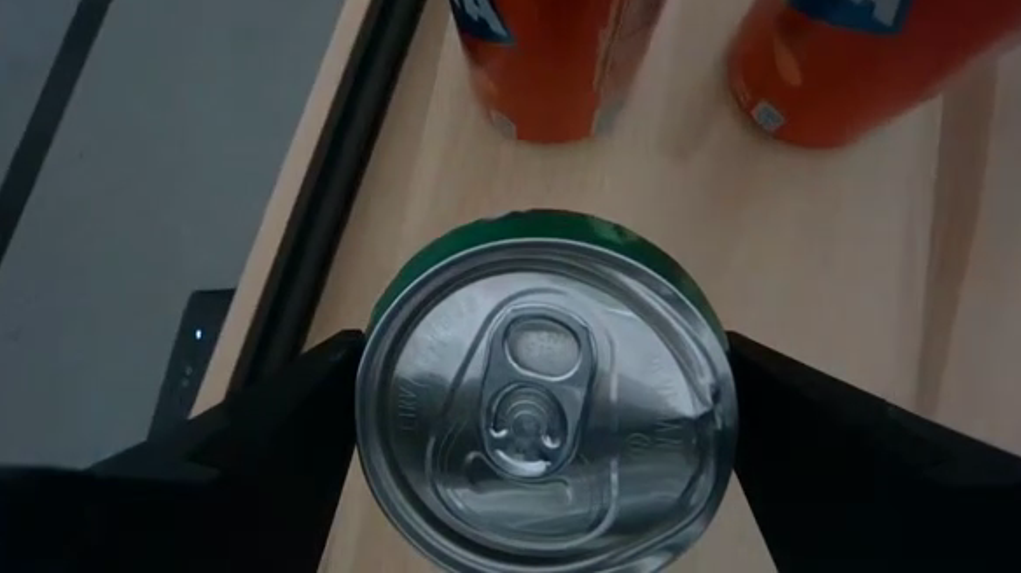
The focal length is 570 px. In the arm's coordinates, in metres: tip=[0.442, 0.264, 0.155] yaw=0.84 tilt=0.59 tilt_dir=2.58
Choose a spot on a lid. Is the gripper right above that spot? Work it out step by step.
Lid: pixel (544, 407)
Going straight down, the gripper lands at: (538, 362)
Offset right in the picture ≈ 0.002 m
Offset up in the picture ≈ -0.008 m
Picture right, in the arm's axes = (cos(yaw), sin(yaw)) = (cos(0.84), sin(0.84)) = (0.667, 0.745)
Picture up, in the arm's axes = (-sin(yaw), cos(yaw)) = (-0.745, 0.667)
Move = offset right * picture right + offset up * picture up = 0.002 * (0.667, 0.745) + (-0.008) * (-0.745, 0.667) = (0.007, -0.004) m
Target = tip + move = (0.442, 0.264) + (0.007, -0.004) = (0.449, 0.260) m
Distance to move = sqrt(0.007^2 + (-0.004)^2) = 0.008 m
Lined up (within 0.02 m)? 0.008 < 0.02, so yes
